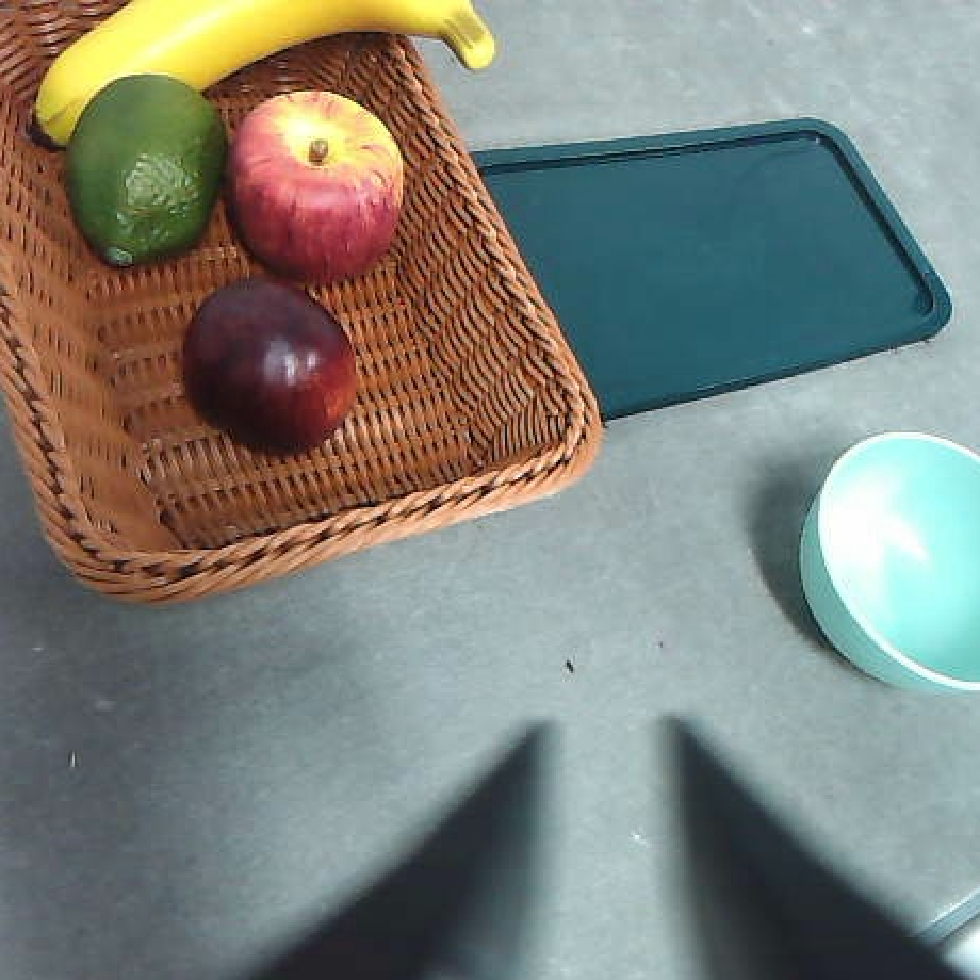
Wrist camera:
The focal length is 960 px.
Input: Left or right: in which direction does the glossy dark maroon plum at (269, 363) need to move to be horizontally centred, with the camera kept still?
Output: right
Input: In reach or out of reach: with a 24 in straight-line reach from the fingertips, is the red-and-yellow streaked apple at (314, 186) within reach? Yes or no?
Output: Yes
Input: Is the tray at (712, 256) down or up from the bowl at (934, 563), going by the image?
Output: up
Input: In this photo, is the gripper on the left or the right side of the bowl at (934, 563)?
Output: left
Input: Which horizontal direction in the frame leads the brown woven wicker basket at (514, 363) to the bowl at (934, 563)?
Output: right
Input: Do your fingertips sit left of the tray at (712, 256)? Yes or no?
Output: Yes
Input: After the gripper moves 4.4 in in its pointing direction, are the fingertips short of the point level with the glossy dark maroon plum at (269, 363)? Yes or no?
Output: Yes
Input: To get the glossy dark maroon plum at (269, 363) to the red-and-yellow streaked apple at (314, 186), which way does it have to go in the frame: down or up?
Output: up
